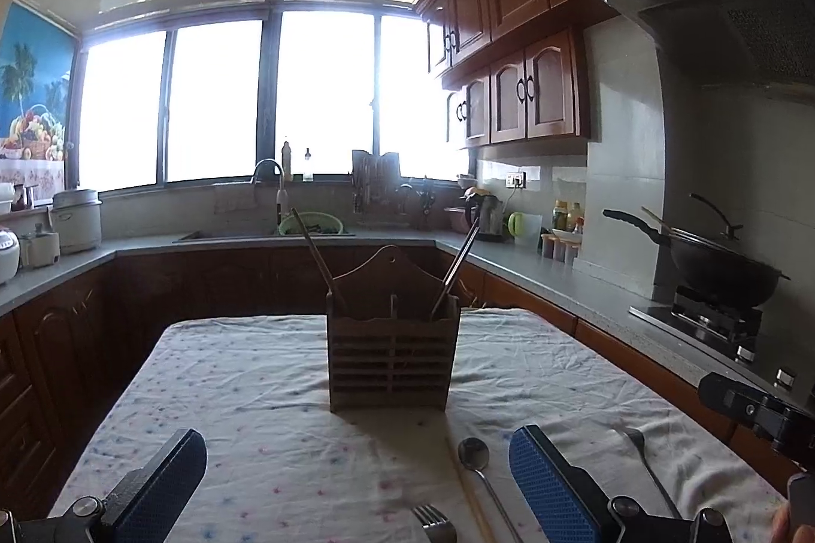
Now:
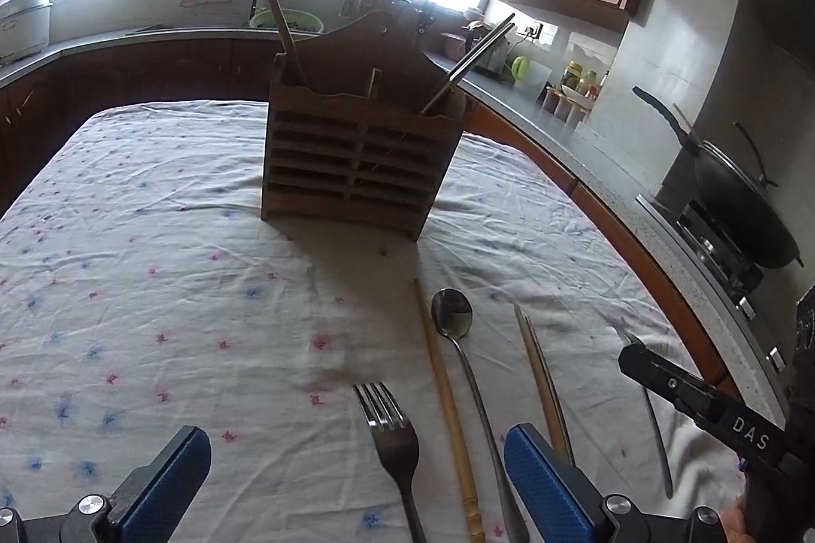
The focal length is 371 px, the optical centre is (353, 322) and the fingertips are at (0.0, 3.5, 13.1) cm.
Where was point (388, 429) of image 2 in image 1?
[435, 525]
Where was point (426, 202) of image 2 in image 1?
[445, 382]
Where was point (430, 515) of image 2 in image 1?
out of view
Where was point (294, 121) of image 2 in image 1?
[346, 342]
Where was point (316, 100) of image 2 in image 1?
[358, 325]
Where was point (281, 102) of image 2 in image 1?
[335, 329]
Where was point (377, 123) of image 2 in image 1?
[401, 333]
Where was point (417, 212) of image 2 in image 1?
[440, 390]
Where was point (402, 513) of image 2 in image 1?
out of view
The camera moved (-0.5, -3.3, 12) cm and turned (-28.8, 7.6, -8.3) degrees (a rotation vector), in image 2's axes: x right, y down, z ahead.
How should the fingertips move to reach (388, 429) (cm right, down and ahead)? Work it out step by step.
Same point in image 1: (435, 525)
Lens distortion: too large to triangulate
Depth by eye ~ 18.7 cm
Right of the camera = (x - centre x) * depth / focal length = (388 - 353) * 18.7 / 371 = 1.8 cm
Down from the camera = (y - centre y) * depth / focal length = (429 - 322) * 18.7 / 371 = 5.4 cm
From the fingertips = (right, down, depth) - fingertips = (1.8, 5.4, 18.7) - (0.0, 3.5, 13.1) = (1.8, 1.9, 5.6) cm
Would the fingertips close on that exact spot? no
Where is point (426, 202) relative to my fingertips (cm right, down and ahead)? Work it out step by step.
Same point in image 1: (445, 382)
Lens distortion: small
With the camera's turn undone = (445, 382) rotated by (28.8, -7.6, 8.3) degrees = (400, 201)
Shift in x = 400 - 426 = -26 px
Pixels from centre = 400 - 353 = 47 px
Depth = (focal length * move right - pixels from centre * move ahead) / shift = (371 * (-0.5) - 47 * 12) / (-26) = (-185.5 - 564) / (-26) = -749.5 / (-26) = 28.8 cm
Right of the camera ~ 5.9 cm
Down from the camera ~ -9.8 cm
From the fingertips = (right, down, depth) - fingertips = (5.9, -9.8, 28.8) - (0.0, 3.5, 13.1) = (5.9, -13.3, 15.7) cm
Would the fingertips close on that exact spot? no
